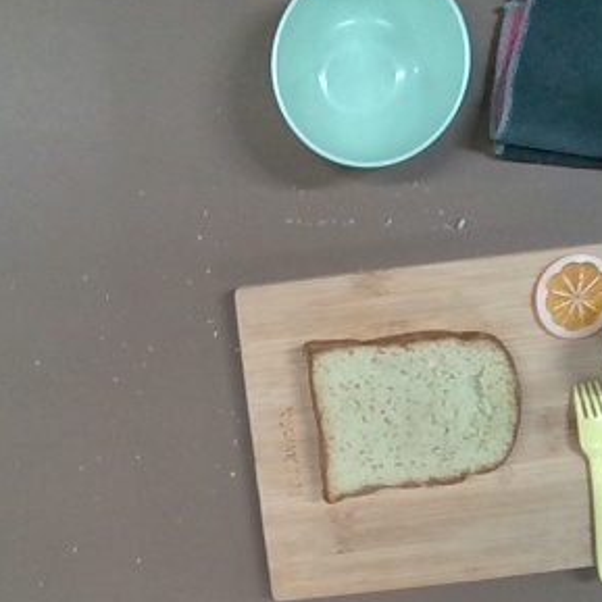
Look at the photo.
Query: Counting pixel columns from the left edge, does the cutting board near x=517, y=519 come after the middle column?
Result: yes
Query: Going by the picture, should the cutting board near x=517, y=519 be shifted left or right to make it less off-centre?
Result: left
